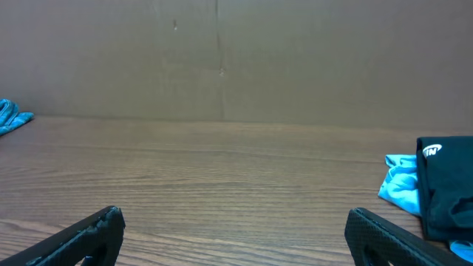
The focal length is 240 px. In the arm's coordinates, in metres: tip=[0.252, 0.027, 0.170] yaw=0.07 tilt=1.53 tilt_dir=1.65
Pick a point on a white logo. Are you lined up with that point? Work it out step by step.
White logo: pixel (431, 150)
Spot straight below the gripper: below the picture
Gap right in the picture ≈ 0.286 m
Gap up in the picture ≈ 0.237 m
Picture right, in the arm's axes = (cos(yaw), sin(yaw)) = (cos(0.07), sin(0.07)) = (0.998, 0.070)
Picture up, in the arm's axes = (-sin(yaw), cos(yaw)) = (-0.070, 0.998)
Move = gap right * picture right + gap up * picture up = 0.286 * (0.998, 0.070) + 0.237 * (-0.070, 0.998) = (0.269, 0.257) m
Target = tip + move = (0.252, 0.027) + (0.269, 0.257) = (0.521, 0.284) m
Length of the move = sqrt(0.269^2 + 0.257^2) = 0.372 m
Lined up (within 0.02 m)? 0.372 >= 0.02, so no
